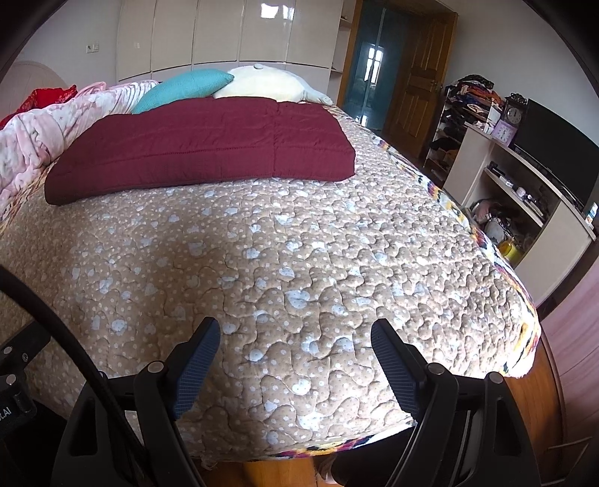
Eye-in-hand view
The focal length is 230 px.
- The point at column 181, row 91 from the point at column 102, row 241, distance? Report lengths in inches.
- 32.7in
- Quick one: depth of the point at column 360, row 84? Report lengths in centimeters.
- 236.1cm
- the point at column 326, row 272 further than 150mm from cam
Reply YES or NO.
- YES
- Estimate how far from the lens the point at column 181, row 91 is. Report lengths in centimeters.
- 65.4cm
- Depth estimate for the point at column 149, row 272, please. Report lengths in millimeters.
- 173mm
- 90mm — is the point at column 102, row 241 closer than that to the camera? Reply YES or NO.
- NO
